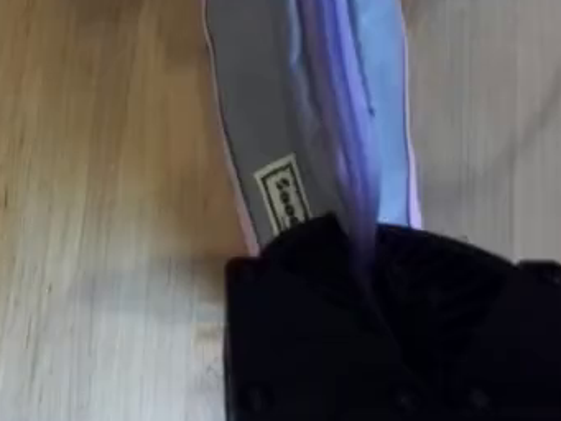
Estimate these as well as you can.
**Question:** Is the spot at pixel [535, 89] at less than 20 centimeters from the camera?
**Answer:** no

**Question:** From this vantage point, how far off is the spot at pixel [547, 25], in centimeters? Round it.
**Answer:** It's roughly 30 centimeters from the lens.

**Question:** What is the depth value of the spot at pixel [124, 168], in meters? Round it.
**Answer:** The depth is 0.29 meters.

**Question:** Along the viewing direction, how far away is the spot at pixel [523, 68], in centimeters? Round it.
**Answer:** 29 centimeters.

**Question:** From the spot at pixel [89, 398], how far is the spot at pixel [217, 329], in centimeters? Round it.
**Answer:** It's about 7 centimeters.

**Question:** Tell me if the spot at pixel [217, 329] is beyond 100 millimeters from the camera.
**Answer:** yes

